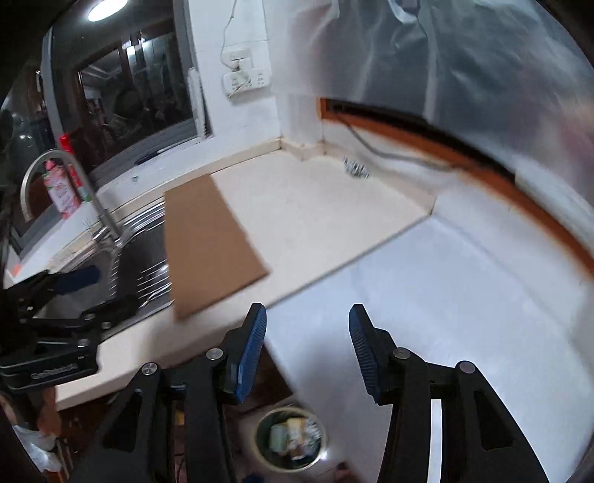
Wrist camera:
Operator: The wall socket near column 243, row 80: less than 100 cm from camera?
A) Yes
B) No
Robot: A)
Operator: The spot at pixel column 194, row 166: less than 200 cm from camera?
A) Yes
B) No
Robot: A)
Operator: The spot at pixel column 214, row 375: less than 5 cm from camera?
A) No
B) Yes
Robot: A)
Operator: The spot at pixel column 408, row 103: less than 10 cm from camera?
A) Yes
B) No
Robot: B)
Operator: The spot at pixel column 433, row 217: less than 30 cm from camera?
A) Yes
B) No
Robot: B)
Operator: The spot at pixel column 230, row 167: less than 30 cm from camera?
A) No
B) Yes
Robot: A)
